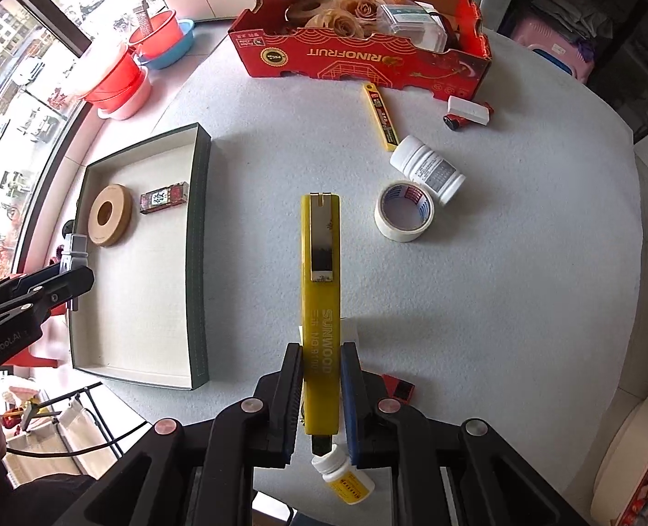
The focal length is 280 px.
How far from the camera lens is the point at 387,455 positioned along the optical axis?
6.1 centimetres

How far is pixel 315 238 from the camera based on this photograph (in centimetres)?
11.3

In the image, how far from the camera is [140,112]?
39.87 inches

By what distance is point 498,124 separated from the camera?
0.900 feet

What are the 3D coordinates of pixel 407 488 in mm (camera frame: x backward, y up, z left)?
(-43, -47, -18)

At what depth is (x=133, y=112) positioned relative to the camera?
1003mm

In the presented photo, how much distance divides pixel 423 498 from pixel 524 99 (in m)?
0.453

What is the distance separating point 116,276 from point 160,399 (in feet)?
0.525

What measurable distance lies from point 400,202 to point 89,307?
16.08 inches

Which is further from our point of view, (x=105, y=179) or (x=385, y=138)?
(x=105, y=179)

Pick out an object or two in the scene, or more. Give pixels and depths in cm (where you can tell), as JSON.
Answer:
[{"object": "yellow utility knife", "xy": [320, 281], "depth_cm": 11.4}, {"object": "plug", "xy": [76, 247]}, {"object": "yellow blade case", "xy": [381, 116], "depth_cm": 27.9}, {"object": "tray", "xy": [197, 258], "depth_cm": 26.9}, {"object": "white bottle", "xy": [427, 169], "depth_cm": 23.6}, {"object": "red fruit box", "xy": [365, 59], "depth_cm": 25.3}]

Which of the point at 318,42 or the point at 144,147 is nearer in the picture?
the point at 318,42

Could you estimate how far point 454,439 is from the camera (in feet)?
0.203

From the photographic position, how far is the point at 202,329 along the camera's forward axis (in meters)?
0.265

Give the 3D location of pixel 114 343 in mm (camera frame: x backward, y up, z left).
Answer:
(-274, -97, 263)

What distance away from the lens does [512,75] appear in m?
0.285

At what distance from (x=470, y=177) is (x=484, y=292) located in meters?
0.124

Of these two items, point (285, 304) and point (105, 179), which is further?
point (105, 179)
